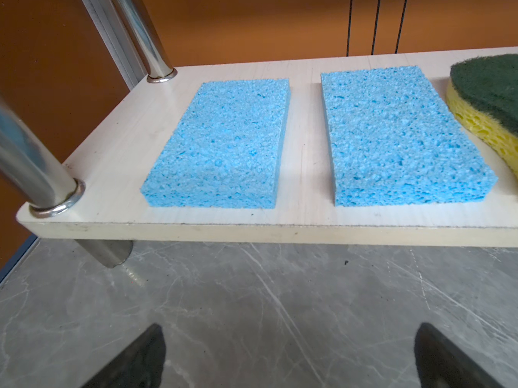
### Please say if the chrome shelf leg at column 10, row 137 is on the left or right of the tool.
left

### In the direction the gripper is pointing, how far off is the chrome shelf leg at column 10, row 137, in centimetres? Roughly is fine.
7 centimetres

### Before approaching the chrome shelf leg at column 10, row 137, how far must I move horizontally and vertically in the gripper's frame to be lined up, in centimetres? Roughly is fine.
14 centimetres left, then 5 centimetres up

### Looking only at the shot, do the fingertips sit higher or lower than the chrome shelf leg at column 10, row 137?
lower

